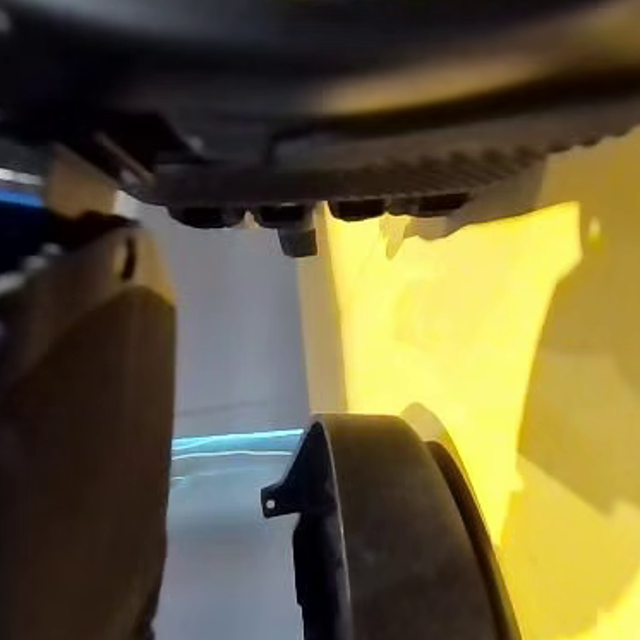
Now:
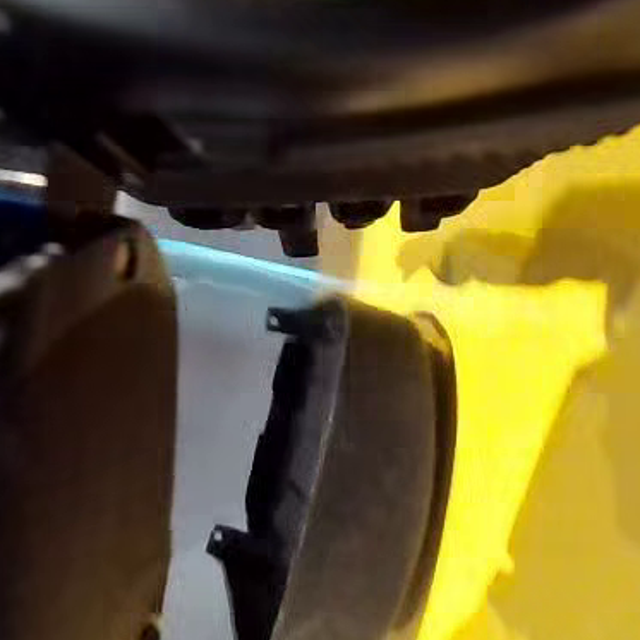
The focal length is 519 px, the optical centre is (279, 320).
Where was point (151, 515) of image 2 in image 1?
on the gripper
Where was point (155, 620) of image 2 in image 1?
on the gripper
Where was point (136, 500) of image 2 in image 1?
on the gripper
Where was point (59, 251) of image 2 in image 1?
on the gripper
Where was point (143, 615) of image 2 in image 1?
on the gripper
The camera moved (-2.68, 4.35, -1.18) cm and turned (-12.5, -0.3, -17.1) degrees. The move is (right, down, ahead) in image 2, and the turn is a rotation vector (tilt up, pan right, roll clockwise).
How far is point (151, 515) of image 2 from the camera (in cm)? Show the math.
Same point in image 1: it moves with the camera, so can't triangulate
Depth by eye ≈ 7.2 cm
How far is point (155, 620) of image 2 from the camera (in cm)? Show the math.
Same point in image 1: it moves with the camera, so can't triangulate
Depth by eye ≈ 7.9 cm
